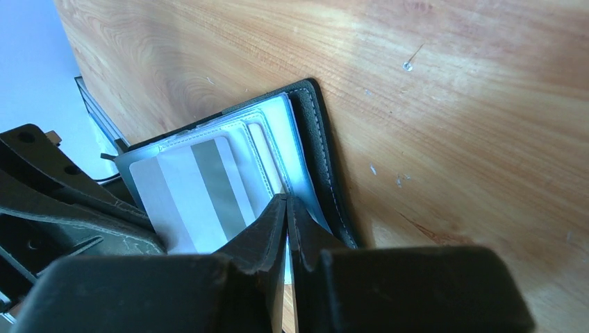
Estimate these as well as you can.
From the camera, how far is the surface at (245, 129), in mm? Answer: About 142 mm from the camera.
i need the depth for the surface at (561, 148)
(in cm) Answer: 6.8 cm, roughly.
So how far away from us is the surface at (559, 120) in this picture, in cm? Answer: 6.6 cm or so.
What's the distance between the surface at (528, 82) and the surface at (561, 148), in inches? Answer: About 0.7 in apart.
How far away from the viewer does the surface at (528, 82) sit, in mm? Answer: About 68 mm from the camera.
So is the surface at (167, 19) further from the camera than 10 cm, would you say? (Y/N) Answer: Y
